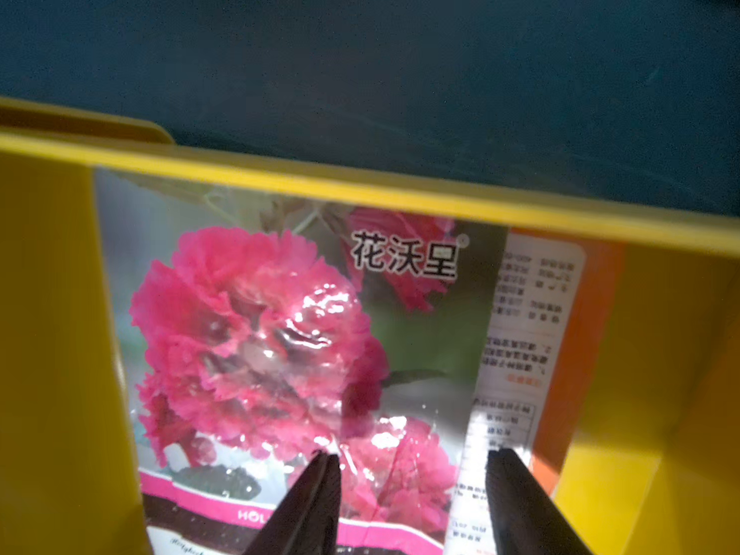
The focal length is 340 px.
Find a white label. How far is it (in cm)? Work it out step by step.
Location: (524, 378)
Endpoints: (471, 413), (536, 430)
Apparent size = √((536 - 471)² + (430 - 413)²) = 67 px
Physical size ≈ 1.9 cm
Distance from the camera = focal length · physical size / apparent size = 340 · 1.9 / 67 = 9.6 cm
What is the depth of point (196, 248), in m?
0.097
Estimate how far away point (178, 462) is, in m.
0.119
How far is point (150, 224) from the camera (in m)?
0.098
